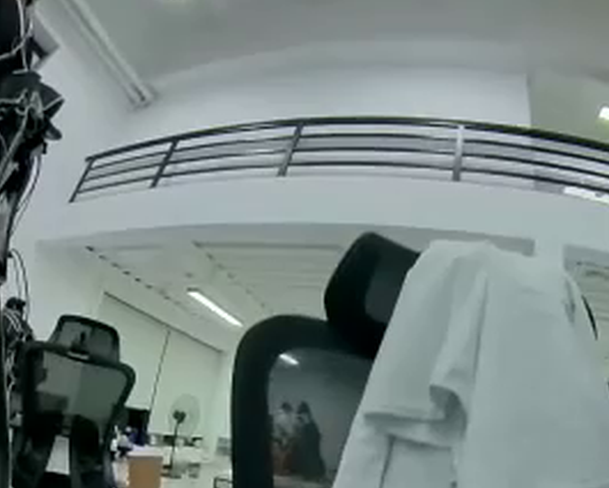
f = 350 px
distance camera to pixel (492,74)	376 cm
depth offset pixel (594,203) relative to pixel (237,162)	-145 cm
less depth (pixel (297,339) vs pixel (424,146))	Pixel (297,339)
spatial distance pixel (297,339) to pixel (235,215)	272 cm
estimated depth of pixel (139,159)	413 cm
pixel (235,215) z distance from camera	303 cm
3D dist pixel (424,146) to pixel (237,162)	174 cm
